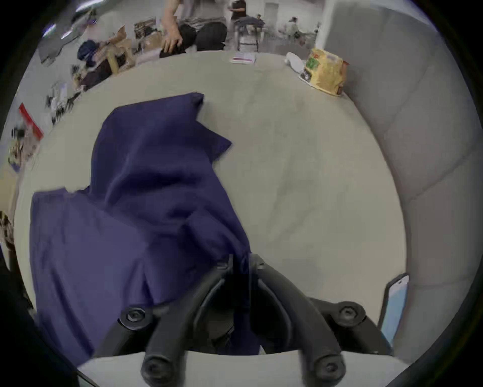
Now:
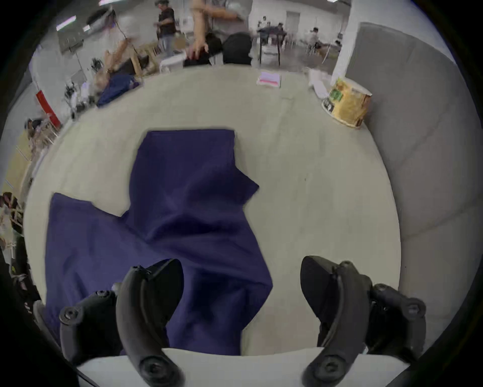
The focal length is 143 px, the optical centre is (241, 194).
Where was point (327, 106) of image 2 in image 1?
[305, 76]
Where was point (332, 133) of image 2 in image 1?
[310, 99]
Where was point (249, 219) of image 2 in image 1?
[220, 175]
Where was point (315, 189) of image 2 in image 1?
[296, 145]
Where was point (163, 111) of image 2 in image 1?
[136, 95]
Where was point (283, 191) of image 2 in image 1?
[260, 147]
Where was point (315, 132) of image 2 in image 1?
[291, 97]
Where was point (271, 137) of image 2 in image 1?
[244, 102]
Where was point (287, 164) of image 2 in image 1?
[262, 122]
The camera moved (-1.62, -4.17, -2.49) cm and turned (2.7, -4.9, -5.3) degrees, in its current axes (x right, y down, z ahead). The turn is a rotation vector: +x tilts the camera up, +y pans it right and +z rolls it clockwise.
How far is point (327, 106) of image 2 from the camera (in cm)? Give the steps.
In image 1: (305, 76)
Lens distortion: too large to triangulate
Depth by eye ~ 29.0 cm
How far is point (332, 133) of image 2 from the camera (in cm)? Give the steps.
In image 1: (310, 99)
Lens distortion: too large to triangulate
Depth by eye ~ 25.5 cm
